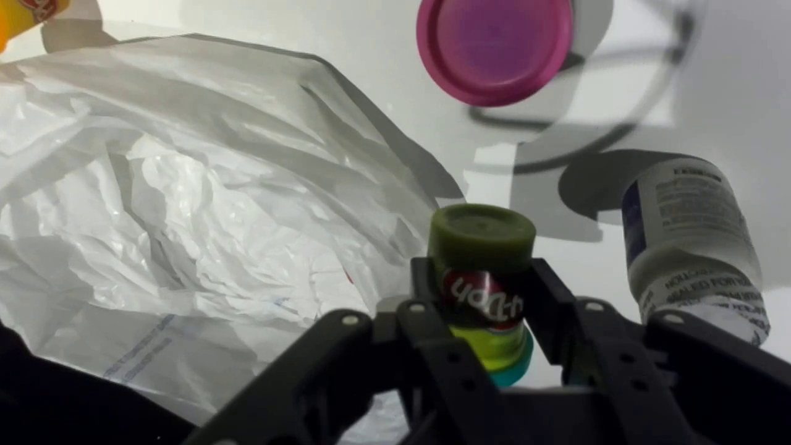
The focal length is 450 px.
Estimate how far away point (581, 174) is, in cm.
23.9
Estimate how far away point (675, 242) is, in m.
0.175
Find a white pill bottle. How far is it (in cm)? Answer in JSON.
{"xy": [693, 266], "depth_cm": 16.5}
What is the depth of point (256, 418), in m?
0.085
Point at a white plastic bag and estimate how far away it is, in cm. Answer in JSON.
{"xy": [207, 183], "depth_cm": 31.9}
